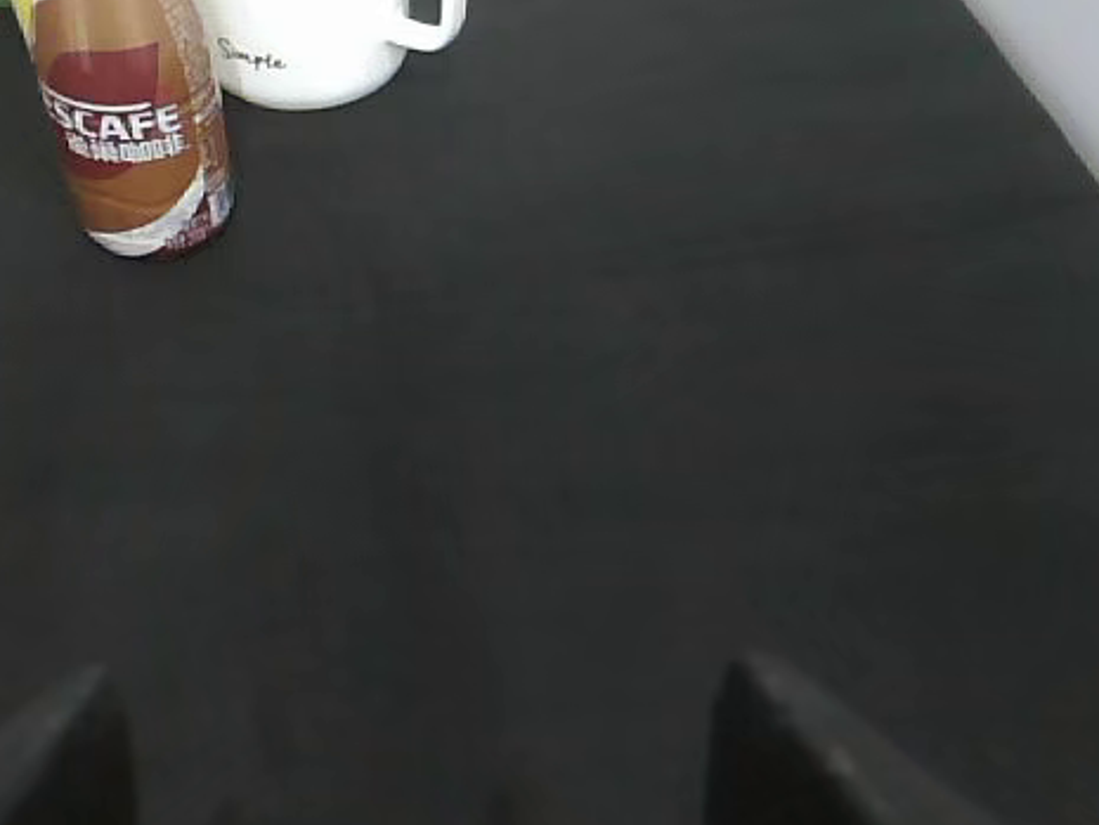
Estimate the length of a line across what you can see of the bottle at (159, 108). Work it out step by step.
Real size ~ 5.1 cm
Opposite edges: (57, 127), (220, 98)
Size in pixels = sqrt((220 - 57)**2 + (127 - 98)**2) = 166 px
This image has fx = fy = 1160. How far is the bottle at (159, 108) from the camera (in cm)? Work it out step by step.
Distance from the camera = focal length * real size / size in pixels = 1160 * 5.1 / 166 = 35.6 cm
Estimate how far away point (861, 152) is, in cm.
42.6
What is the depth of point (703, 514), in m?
0.330
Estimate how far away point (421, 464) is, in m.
0.341
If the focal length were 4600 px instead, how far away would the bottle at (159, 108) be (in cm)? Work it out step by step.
Distance from the camera = focal length * real size / size in pixels = 4600 * 5.1 / 166 = 141.3 cm
